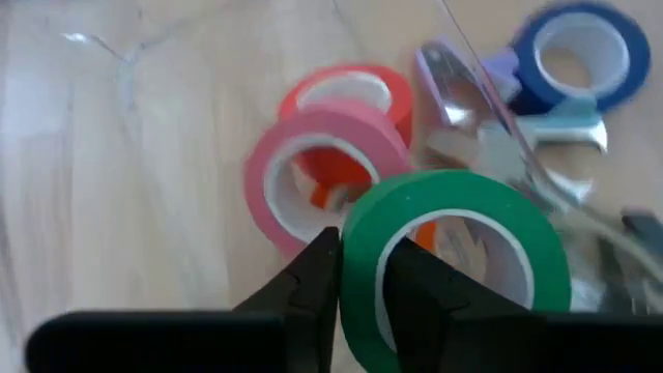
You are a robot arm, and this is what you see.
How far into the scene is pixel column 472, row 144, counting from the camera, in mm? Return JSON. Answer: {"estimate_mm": 168}
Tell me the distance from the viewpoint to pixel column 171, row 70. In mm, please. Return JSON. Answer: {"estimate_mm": 210}
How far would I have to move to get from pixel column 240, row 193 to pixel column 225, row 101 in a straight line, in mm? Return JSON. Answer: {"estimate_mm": 58}
